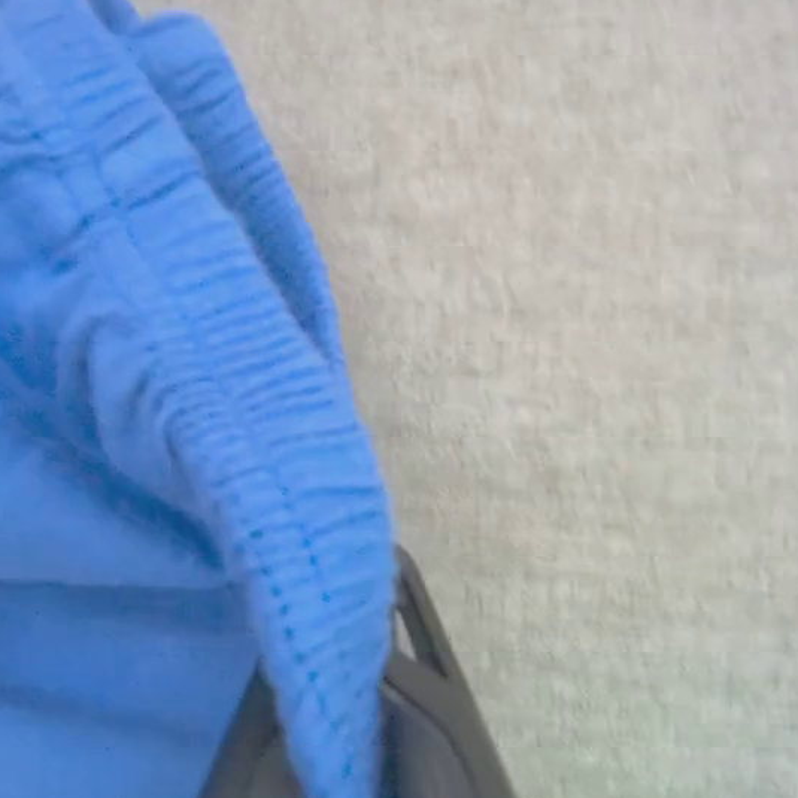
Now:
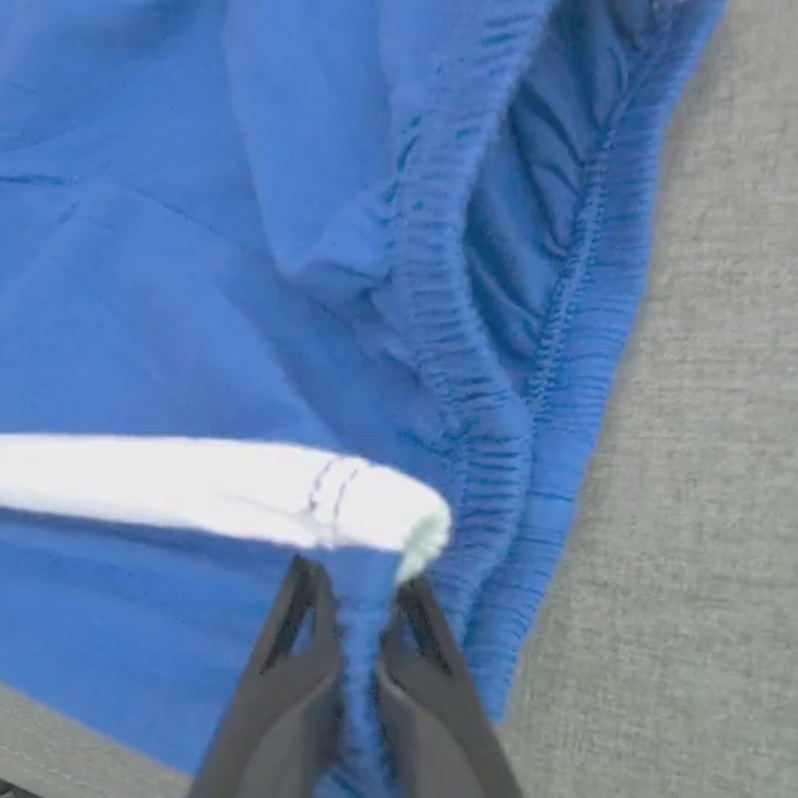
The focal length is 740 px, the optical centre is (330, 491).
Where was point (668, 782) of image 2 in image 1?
out of view
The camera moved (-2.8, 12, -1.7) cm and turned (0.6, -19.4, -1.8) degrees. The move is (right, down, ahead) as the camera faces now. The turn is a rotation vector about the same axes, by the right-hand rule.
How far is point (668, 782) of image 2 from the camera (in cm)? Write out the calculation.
In image 1: out of view, so can't triangulate
Depth ≈ 13.0 cm
